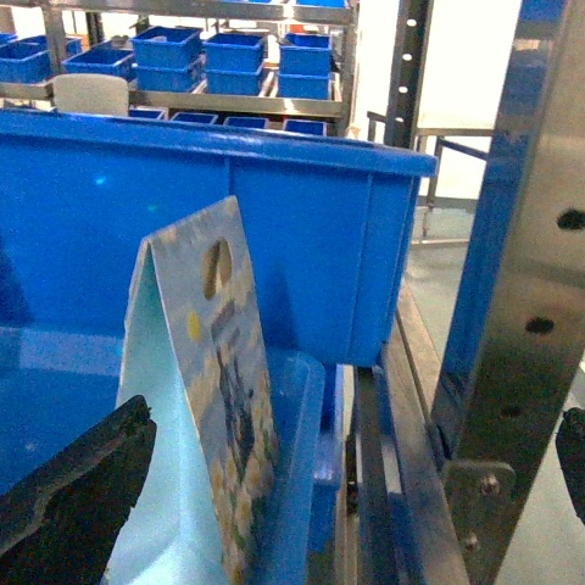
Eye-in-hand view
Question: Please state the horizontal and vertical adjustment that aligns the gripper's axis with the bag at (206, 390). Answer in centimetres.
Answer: 5.1 left and 5.1 down

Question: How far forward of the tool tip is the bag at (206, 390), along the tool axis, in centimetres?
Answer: 6.6

